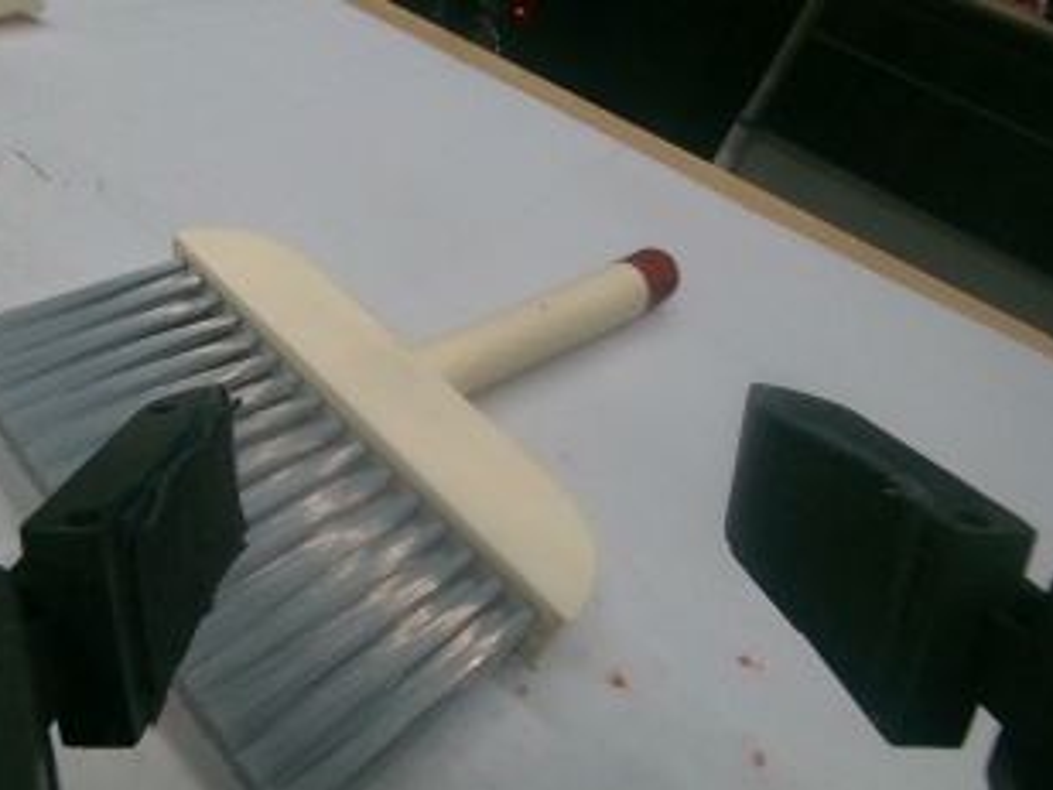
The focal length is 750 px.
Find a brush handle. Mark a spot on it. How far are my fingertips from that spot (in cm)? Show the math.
Where the fingertips would meet: pixel (484, 453), depth ≈ 11.2 cm
Brush handle: pixel (545, 326), depth ≈ 24.4 cm
Forward = object depth - fingertip depth = 24.4 - 11.2 = 13.2 cm
Right of the fingertips ≈ 3.0 cm
Down from the fingertips ≈ -3.4 cm
Total distance = √(forward² + right² + down²) = √(13.2² + 3.0² + (-3.4)²) = 14.0 cm
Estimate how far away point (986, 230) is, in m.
1.380
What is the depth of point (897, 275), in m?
0.448
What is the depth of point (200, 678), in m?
0.141
